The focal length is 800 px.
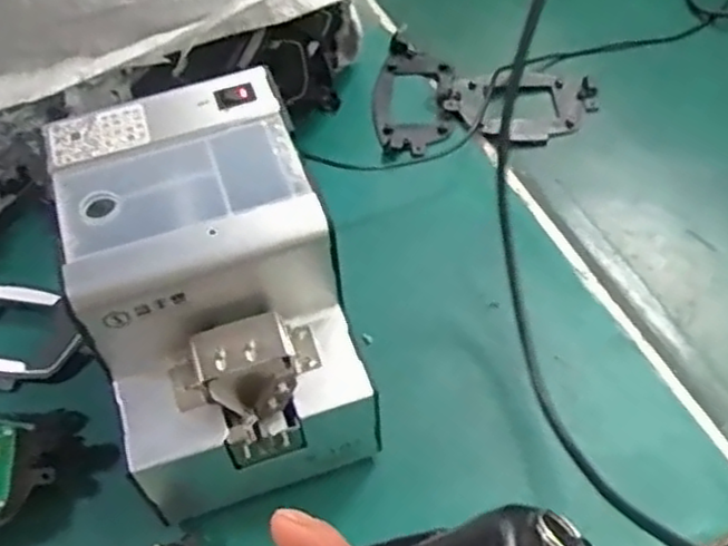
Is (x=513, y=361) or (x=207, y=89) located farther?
(x=513, y=361)

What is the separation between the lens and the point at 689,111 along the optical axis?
2.047ft

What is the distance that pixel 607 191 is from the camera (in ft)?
1.880

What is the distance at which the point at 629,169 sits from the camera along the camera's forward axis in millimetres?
587

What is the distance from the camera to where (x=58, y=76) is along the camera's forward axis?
505 mm

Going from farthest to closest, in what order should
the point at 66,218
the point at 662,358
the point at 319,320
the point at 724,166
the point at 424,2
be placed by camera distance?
1. the point at 424,2
2. the point at 724,166
3. the point at 662,358
4. the point at 319,320
5. the point at 66,218

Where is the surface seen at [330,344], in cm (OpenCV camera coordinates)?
(-1.7, 3.7, 40.7)

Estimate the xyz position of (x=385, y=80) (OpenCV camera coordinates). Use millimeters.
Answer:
(17, -154, 642)

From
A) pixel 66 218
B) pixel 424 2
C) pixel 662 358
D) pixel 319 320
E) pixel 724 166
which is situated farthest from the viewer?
pixel 424 2

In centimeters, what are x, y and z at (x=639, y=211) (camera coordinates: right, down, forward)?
(19.2, -4.3, 56.2)

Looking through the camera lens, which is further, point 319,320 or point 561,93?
point 561,93

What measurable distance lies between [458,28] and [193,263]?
1.589ft

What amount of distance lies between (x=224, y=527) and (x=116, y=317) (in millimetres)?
140

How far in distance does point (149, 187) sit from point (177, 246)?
40 millimetres

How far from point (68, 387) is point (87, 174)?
6.32 inches

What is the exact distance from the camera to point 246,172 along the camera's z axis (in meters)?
0.388

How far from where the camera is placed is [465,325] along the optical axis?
20.02 inches

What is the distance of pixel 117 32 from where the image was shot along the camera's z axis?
0.508 m

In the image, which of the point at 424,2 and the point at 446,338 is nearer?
the point at 446,338

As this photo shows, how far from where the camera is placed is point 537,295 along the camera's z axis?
0.470 m

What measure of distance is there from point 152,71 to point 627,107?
1.168 ft

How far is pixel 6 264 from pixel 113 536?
0.235 m

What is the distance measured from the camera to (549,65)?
63.4 centimetres
